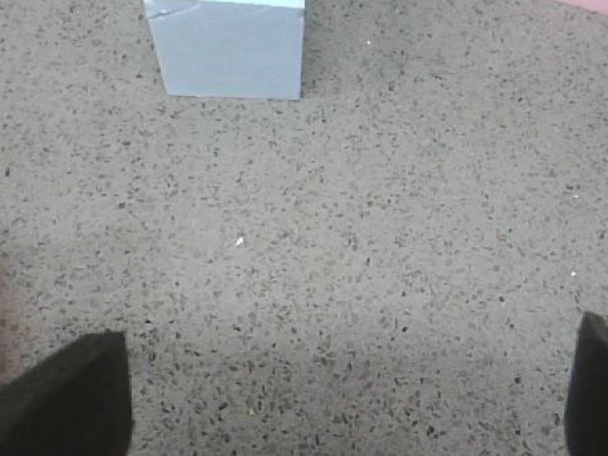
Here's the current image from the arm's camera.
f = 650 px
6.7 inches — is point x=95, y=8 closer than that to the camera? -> No.
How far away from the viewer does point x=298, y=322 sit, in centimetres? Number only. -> 25.7
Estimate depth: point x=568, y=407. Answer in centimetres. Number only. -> 10.3
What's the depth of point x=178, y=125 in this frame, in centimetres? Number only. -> 29.2
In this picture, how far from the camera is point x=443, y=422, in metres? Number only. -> 0.244
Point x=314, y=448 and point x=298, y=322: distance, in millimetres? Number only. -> 47
